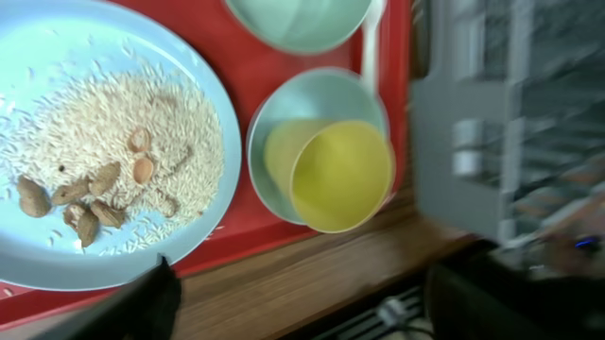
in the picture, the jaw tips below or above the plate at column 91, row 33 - below
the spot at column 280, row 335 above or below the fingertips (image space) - below
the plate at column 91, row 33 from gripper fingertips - 0.190 metres
